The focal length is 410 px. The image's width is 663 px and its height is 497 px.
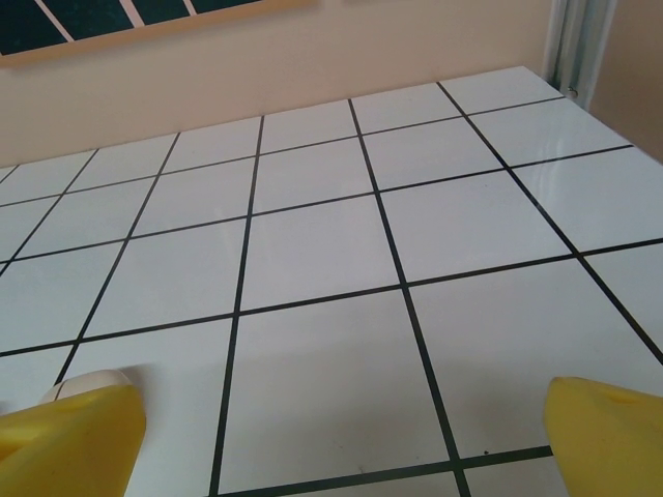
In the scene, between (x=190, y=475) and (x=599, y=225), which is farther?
(x=599, y=225)

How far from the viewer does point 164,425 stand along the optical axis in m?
0.20

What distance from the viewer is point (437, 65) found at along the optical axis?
45.0 centimetres

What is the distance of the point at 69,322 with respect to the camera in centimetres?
26.2

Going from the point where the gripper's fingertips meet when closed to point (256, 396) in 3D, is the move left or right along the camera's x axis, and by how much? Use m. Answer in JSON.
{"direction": "left", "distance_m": 0.039}

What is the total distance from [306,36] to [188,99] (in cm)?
14.7

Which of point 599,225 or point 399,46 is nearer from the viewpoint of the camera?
point 599,225

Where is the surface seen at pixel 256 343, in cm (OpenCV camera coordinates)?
(-4.1, 4.9, 22.4)

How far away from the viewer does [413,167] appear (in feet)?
1.09

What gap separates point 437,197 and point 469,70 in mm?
242

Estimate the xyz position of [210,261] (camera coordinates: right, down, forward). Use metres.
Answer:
(-0.084, 0.006, 0.284)

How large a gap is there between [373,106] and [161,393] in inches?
13.68

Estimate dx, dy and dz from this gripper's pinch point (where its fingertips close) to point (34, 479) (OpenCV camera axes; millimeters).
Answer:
(-48, 0, -31)

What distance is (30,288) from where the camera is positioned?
0.970 ft

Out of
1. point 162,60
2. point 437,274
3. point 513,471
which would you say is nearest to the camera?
point 513,471

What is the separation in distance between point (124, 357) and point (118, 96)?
33.5cm

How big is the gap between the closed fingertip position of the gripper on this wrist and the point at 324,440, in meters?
0.10

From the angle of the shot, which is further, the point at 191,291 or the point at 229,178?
the point at 229,178

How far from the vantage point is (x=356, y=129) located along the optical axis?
0.40 meters

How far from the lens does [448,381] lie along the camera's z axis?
18.8 cm

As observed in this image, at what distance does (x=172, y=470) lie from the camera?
0.18 m

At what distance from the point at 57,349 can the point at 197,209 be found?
0.14 m

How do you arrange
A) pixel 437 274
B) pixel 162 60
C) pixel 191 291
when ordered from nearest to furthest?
pixel 437 274 → pixel 191 291 → pixel 162 60

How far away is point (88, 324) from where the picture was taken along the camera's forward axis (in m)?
0.26

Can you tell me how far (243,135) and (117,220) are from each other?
0.16 m

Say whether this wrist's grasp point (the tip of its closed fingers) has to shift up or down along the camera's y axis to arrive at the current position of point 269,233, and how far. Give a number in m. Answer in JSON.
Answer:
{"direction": "up", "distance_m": 0.048}

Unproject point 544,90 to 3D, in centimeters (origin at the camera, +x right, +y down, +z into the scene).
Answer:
(20.8, -15.9, 39.6)
